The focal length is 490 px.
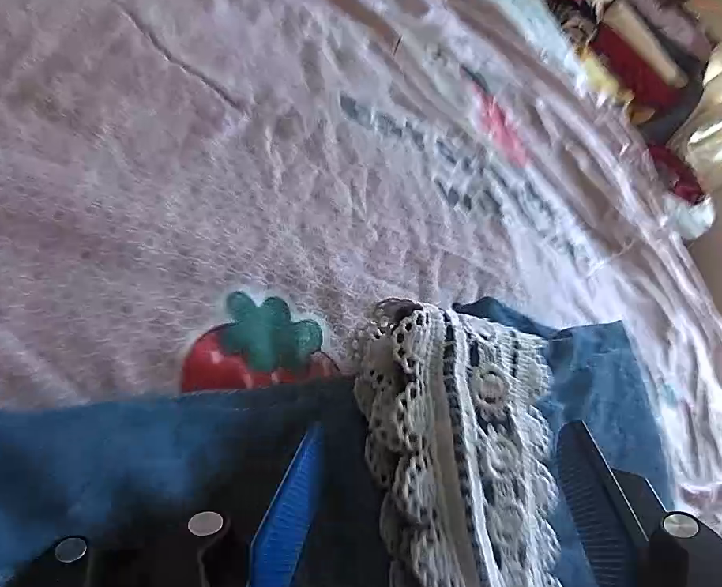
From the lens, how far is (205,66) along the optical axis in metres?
0.179

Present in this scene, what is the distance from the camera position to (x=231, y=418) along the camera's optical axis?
0.111m

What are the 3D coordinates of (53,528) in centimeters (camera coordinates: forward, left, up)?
(7.2, 6.2, -4.3)

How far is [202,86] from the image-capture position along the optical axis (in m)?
0.174

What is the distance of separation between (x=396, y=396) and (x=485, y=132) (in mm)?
251

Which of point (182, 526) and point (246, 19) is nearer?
point (182, 526)

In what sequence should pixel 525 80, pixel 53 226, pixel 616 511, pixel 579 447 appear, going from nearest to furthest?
pixel 616 511 → pixel 579 447 → pixel 53 226 → pixel 525 80

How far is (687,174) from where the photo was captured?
4.890 feet

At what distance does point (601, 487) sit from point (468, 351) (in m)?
0.059

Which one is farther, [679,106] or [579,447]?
[679,106]

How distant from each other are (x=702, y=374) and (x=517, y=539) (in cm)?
37.9

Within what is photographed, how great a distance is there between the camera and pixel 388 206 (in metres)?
0.212

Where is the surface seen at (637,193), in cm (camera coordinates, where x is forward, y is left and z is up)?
(56.1, -36.2, 13.9)

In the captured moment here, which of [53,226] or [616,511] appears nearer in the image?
[616,511]

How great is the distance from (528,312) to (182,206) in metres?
0.173

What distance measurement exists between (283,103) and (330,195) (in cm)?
4.9

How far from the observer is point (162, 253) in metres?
0.138

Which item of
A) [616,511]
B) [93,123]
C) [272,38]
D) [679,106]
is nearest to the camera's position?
[616,511]

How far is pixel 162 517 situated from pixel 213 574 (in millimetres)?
26

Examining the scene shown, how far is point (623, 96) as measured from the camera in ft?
5.146

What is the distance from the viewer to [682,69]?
1.481m

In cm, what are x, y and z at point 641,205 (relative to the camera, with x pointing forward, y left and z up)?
(54.4, -35.7, 11.9)

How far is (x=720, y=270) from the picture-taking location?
144.4 centimetres
